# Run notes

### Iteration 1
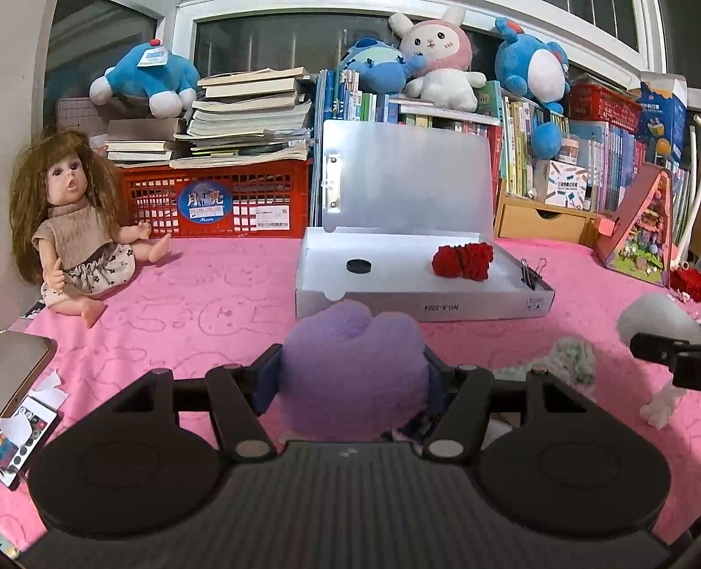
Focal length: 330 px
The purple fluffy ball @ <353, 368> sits 12.2 centimetres from the camera.
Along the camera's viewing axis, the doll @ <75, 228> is 30.1 centimetres out.
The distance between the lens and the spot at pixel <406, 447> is 6.1 centimetres.
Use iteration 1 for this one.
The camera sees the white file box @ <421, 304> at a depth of 32.4 centimetres.

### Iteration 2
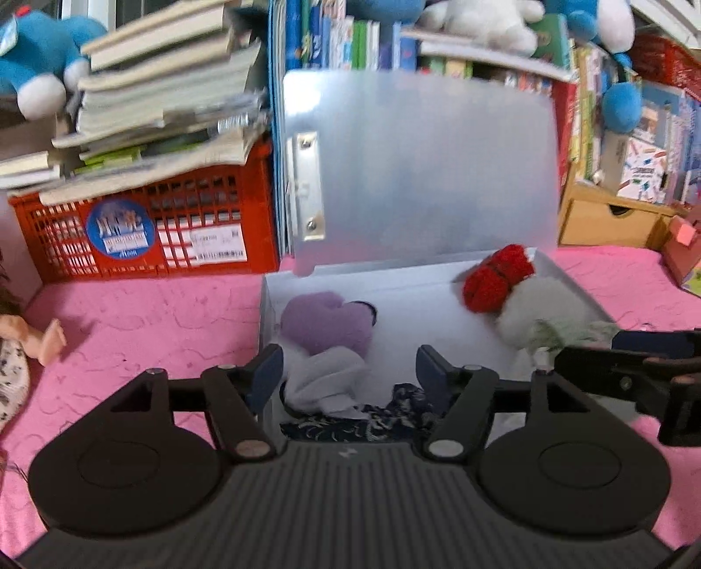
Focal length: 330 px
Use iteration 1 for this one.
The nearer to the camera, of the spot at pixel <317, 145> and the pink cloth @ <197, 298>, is the pink cloth @ <197, 298>.
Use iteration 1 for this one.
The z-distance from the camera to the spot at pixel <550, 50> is 52.1 centimetres.
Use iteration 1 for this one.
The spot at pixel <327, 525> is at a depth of 4.1 centimetres.
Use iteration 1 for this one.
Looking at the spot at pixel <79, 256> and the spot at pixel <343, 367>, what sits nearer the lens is the spot at pixel <343, 367>.
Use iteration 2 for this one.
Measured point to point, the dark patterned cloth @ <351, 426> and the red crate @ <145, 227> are 30.1 centimetres apart.
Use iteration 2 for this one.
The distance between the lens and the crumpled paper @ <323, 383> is 18.3 centimetres.
